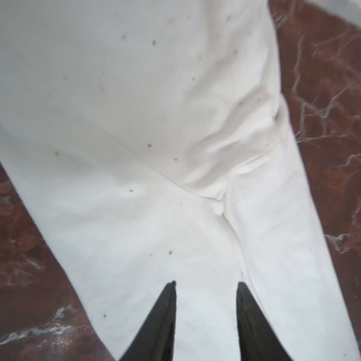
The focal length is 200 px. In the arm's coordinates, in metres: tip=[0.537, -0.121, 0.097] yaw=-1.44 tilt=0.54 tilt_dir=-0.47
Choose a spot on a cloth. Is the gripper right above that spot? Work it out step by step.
Cloth: at (136, 125)
Spot straight below the gripper: (173, 243)
Offset right in the picture ~ -0.028 m
Offset up in the picture ~ 0.088 m
Picture right, in the arm's axes = (cos(yaw), sin(yaw)) = (cos(-1.44), sin(-1.44)) = (0.130, -0.991)
Picture up, in the arm's axes = (-sin(yaw), cos(yaw)) = (0.991, 0.130)
Move = offset right * picture right + offset up * picture up = -0.028 * (0.130, -0.991) + 0.088 * (0.991, 0.130) = (0.084, 0.039) m
New position = tip + move = (0.537, -0.121) + (0.084, 0.039) = (0.621, -0.082) m
Length of the move = sqrt(0.084**2 + 0.039**2) = 0.093 m
Lined up (within 0.02 m)? 0.093 >= 0.02, so no
